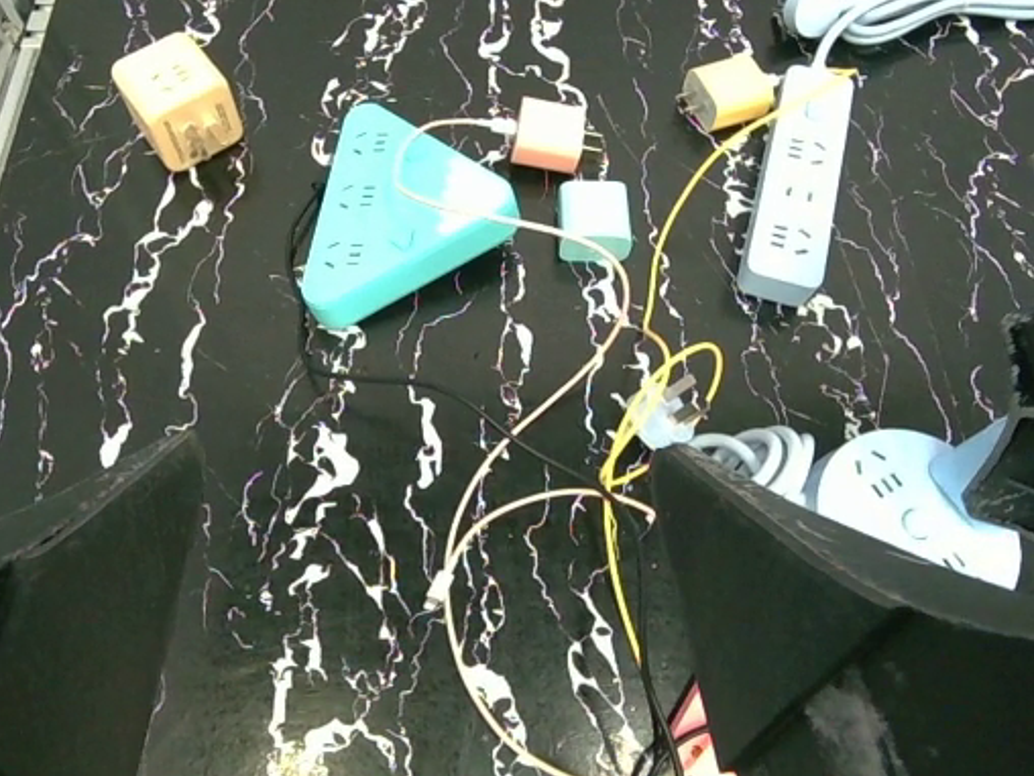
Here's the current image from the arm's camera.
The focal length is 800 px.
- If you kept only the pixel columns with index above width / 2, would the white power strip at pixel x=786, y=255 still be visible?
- Yes
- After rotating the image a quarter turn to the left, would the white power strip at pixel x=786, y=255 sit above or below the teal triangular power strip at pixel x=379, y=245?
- Above
